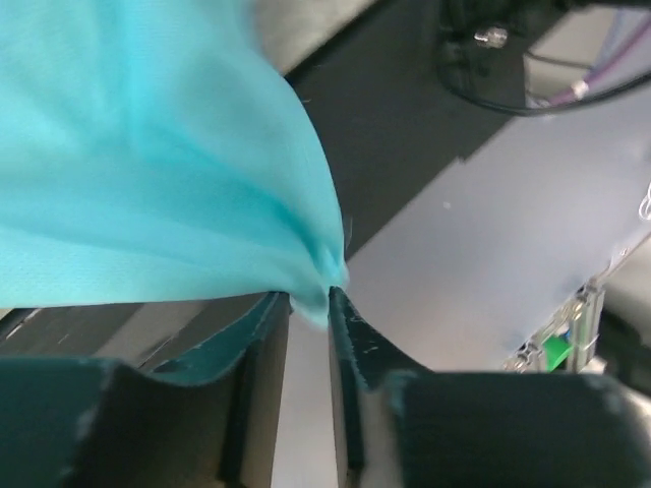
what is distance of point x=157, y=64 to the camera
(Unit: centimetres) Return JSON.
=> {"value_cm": 15}
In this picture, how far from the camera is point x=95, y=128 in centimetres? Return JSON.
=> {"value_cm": 15}
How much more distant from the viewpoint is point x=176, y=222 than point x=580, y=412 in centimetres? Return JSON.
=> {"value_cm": 13}
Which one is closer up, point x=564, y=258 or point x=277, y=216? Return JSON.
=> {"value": "point x=277, y=216"}
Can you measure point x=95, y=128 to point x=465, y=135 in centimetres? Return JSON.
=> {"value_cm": 21}
